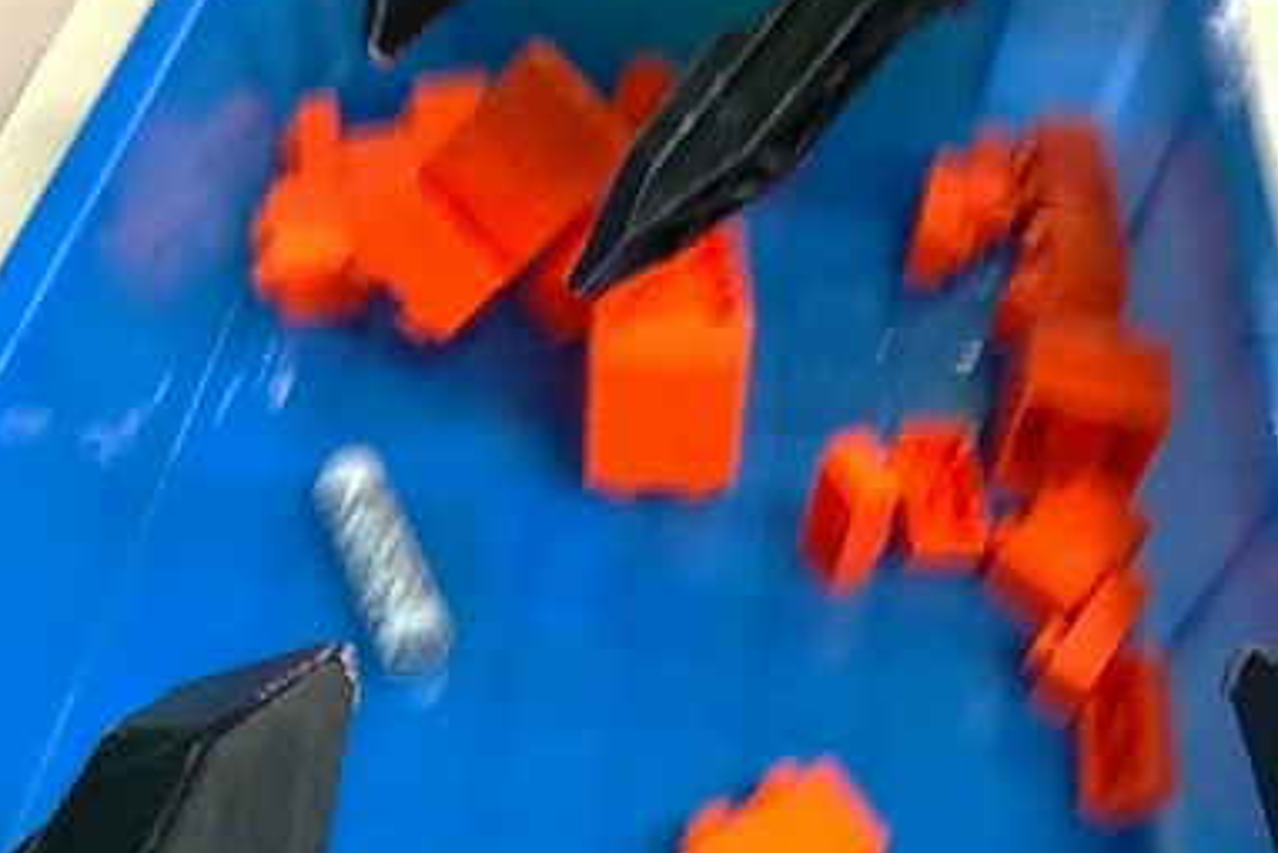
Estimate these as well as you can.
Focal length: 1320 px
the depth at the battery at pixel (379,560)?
About 0.249 metres.

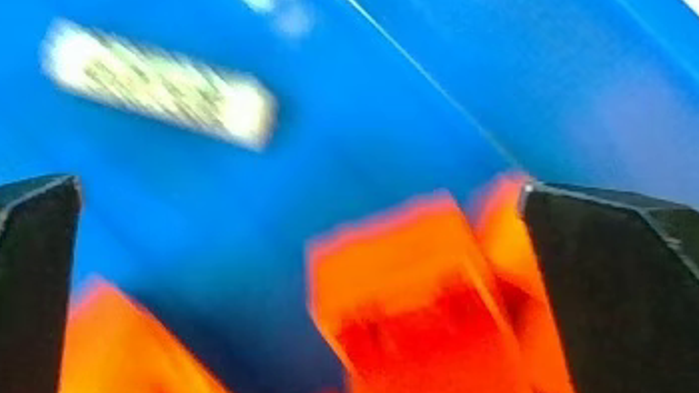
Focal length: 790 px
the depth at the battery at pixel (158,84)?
About 0.166 metres.

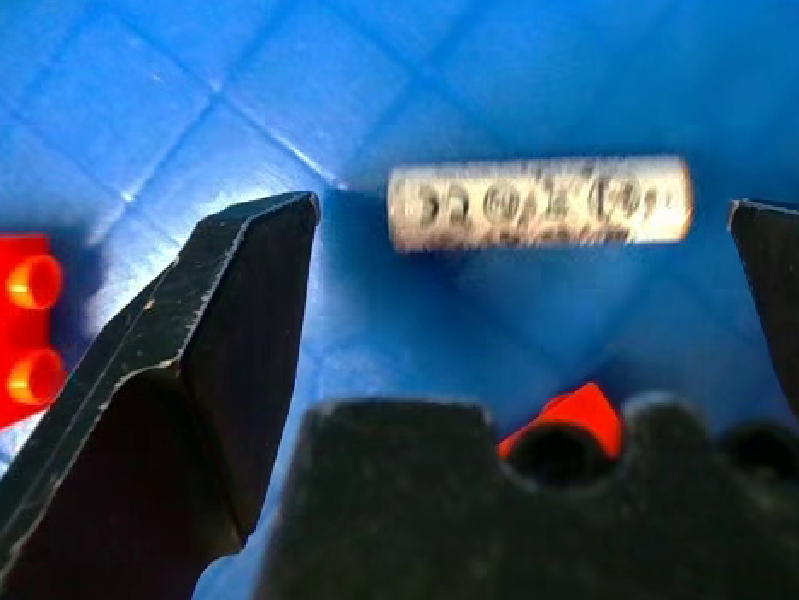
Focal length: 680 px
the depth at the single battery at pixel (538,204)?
About 0.102 metres.

